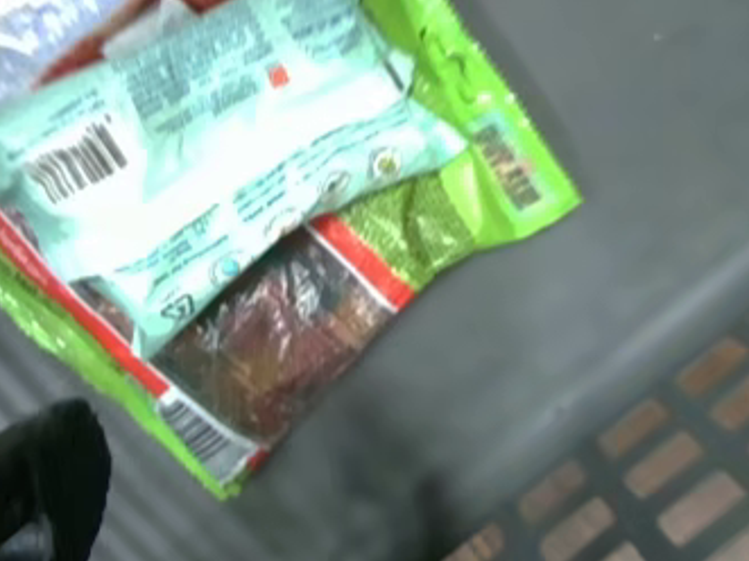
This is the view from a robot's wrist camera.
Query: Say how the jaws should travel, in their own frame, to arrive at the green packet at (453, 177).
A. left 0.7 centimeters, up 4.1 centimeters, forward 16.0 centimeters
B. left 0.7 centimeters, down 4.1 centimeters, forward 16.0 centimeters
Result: B. left 0.7 centimeters, down 4.1 centimeters, forward 16.0 centimeters
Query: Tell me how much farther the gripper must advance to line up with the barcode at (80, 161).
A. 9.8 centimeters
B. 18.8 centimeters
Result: A. 9.8 centimeters
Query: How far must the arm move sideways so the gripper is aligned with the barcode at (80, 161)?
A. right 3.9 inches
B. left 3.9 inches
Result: B. left 3.9 inches
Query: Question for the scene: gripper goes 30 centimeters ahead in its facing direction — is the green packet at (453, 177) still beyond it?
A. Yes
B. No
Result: B. No
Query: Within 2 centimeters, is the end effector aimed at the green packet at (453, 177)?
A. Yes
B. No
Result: B. No
